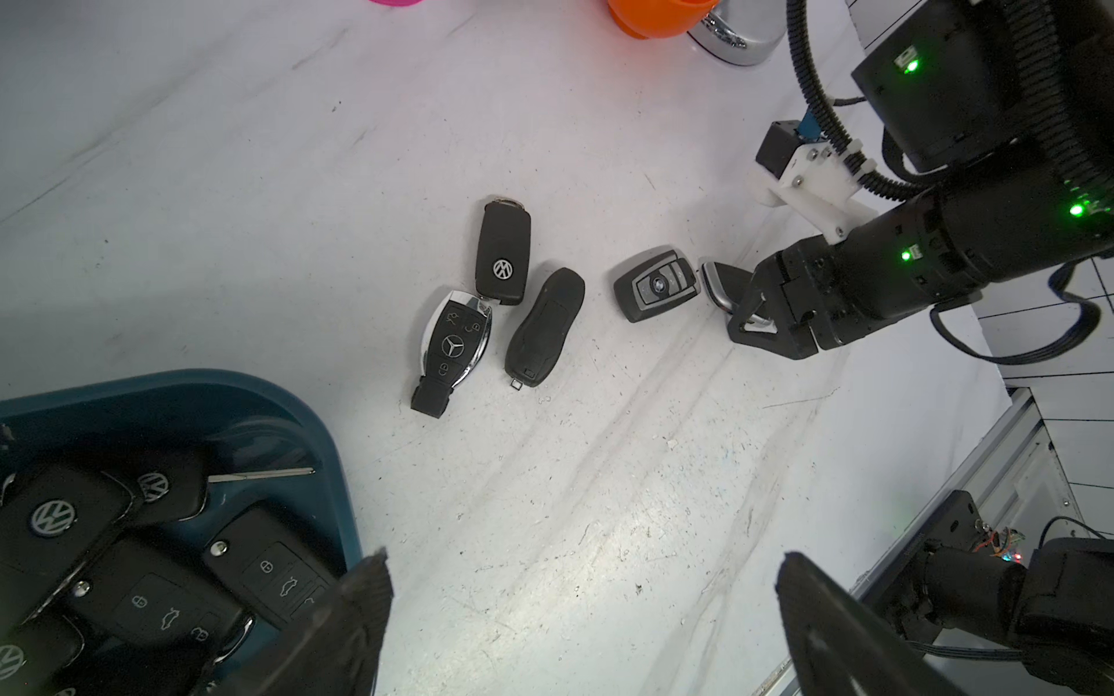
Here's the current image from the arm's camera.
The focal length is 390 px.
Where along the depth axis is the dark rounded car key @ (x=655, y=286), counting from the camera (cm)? The dark rounded car key @ (x=655, y=286) sits about 28.6 cm away.
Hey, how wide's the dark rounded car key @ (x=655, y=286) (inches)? About 1.5 in across.
